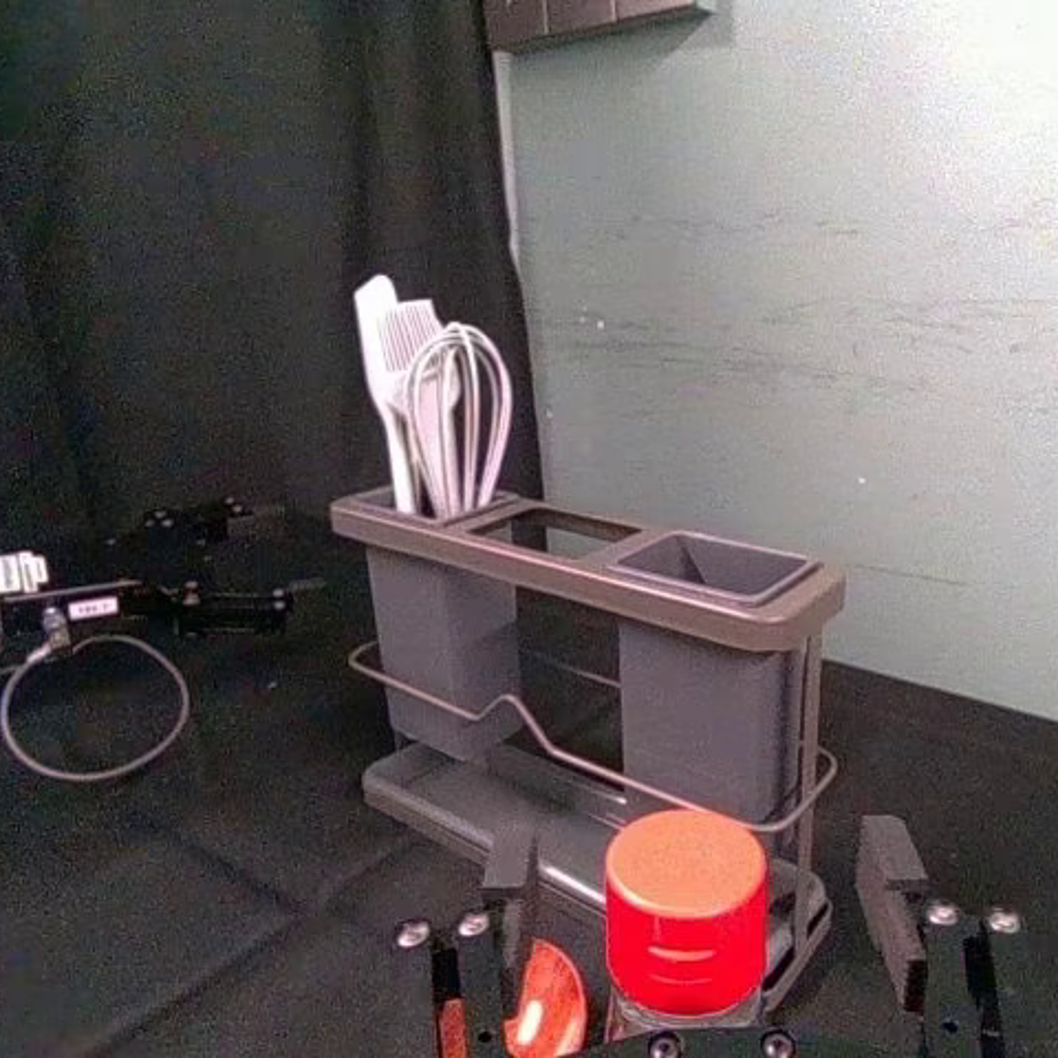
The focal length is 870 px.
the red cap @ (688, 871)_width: 2.7cm.
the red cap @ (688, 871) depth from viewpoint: 15.0cm.
